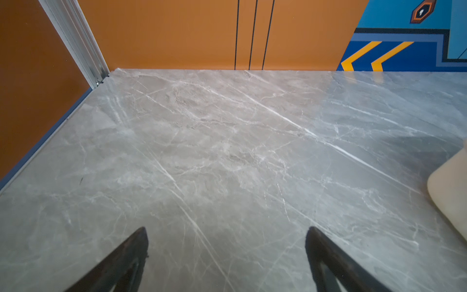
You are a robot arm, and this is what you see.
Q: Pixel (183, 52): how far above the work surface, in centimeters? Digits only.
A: 2.5
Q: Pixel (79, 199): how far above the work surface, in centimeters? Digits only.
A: 0.0
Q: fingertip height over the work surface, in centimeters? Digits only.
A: 7.0
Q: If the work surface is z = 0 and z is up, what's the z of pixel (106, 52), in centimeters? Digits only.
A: 2.3
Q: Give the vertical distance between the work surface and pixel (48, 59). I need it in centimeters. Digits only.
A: 4.8
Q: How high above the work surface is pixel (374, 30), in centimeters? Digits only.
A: 7.4
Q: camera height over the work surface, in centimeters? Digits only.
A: 17.3
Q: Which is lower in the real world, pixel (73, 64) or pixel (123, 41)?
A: pixel (73, 64)
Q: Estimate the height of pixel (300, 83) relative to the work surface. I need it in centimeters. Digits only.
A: 0.0
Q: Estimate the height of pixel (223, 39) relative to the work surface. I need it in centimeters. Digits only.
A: 5.2
